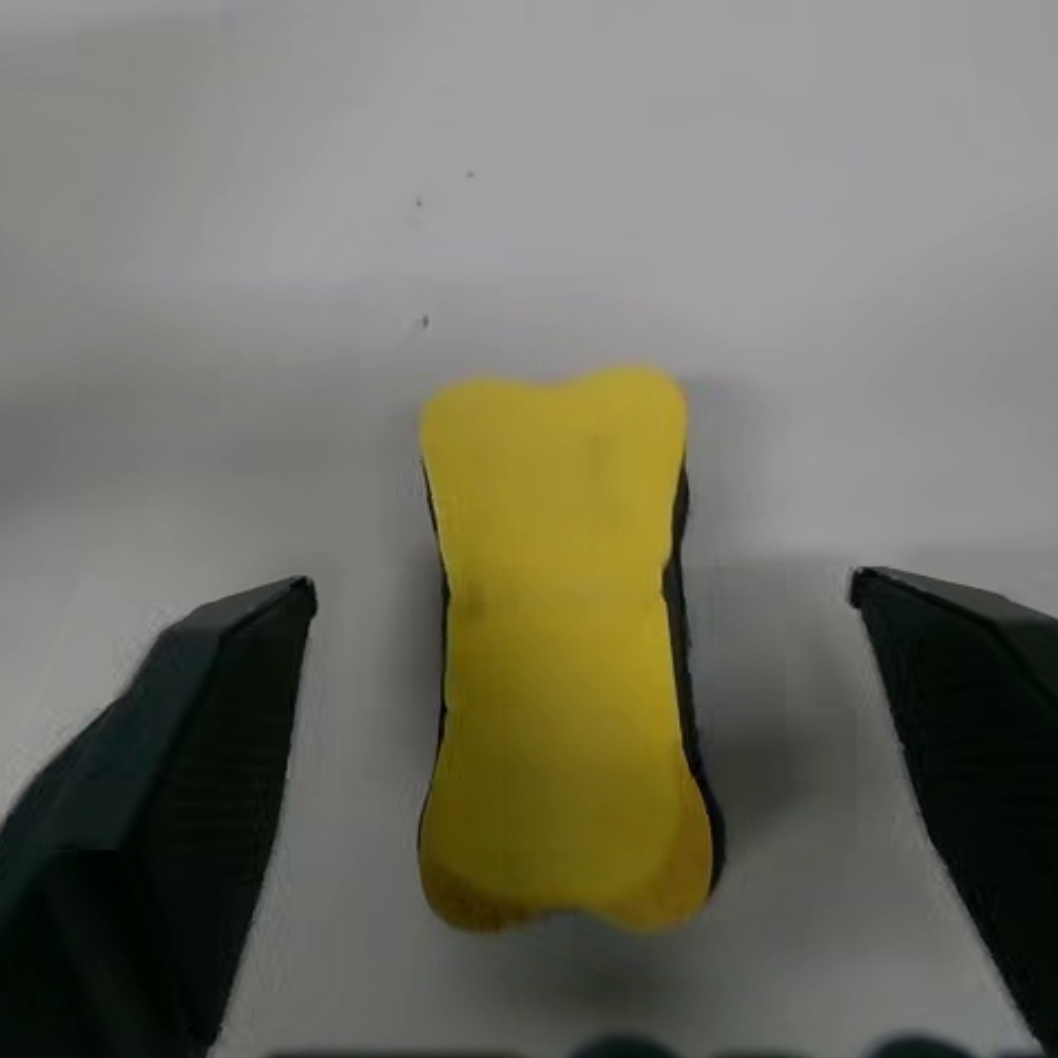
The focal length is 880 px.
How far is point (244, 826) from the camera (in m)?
0.08
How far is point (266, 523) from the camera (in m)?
0.13
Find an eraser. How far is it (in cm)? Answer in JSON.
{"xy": [558, 642], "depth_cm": 10.2}
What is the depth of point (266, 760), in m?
0.08
